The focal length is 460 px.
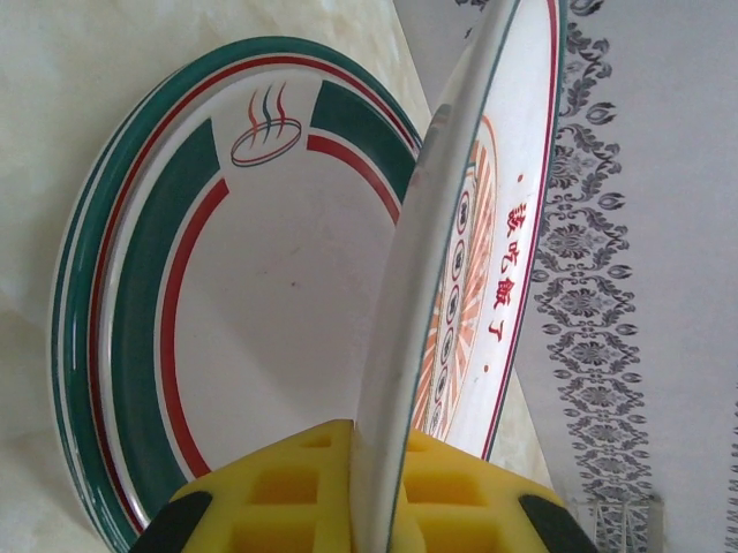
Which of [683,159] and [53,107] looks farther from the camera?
[683,159]

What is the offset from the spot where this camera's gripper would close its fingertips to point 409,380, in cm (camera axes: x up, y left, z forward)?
(2.2, -0.5, -3.7)

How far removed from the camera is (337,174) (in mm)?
180

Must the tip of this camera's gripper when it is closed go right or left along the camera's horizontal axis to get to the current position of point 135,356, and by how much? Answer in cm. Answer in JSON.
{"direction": "left", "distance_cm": 5.5}

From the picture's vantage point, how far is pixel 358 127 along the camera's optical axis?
182 millimetres

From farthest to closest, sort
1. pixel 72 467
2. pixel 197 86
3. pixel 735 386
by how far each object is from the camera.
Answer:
pixel 735 386, pixel 197 86, pixel 72 467

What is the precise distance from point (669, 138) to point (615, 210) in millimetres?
54

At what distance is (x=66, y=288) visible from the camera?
0.09m

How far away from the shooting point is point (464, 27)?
0.26 m

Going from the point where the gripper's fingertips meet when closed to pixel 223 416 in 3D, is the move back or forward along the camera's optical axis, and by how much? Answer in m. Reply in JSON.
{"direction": "forward", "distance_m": 0.043}

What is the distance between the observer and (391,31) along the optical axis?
0.853 feet

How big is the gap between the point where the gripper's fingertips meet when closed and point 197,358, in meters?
0.06

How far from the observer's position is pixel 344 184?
0.602 ft

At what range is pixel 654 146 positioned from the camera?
25.8 cm

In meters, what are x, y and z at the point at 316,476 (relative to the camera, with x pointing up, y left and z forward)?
(-0.031, 0.007, 0.071)

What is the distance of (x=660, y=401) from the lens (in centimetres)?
38.8

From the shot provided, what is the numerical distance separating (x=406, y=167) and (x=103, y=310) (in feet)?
0.49

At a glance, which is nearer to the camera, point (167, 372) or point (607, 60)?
point (167, 372)

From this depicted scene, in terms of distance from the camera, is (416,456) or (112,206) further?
(112,206)

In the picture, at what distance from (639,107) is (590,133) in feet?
0.09

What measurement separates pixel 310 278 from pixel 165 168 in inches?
2.73

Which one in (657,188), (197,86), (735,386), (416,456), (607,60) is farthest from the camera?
(735,386)

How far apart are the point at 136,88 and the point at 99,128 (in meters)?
0.02

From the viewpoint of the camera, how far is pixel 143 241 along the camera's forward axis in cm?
10.8

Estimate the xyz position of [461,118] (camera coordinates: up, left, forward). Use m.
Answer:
(0.022, -0.014, 0.061)

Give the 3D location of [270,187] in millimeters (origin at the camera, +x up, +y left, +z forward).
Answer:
(31, 30, 152)
